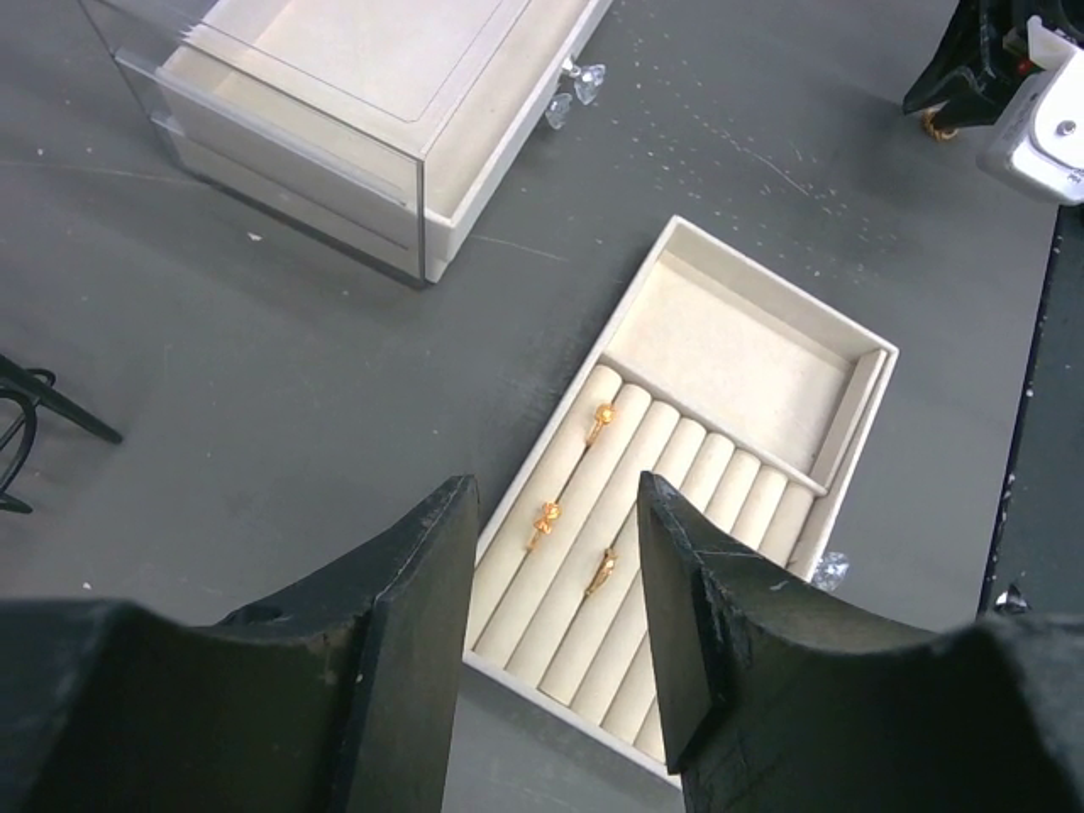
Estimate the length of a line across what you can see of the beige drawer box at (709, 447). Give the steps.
True size ≈ 22.7 cm
Edges: (553, 712), (803, 291)
Size in pixels = √((803 - 553)² + (712 - 291)²) = 490 px
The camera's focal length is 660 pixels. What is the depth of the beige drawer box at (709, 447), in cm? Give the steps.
Depth = focal length × true size / size in pixels = 660 × 22.7 / 490 = 30.6 cm
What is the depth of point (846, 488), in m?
0.303
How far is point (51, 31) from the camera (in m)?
0.329
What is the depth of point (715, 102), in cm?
38.9
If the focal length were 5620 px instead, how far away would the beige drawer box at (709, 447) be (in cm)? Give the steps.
Depth = focal length × true size / size in pixels = 5620 × 22.7 / 490 = 260.4 cm
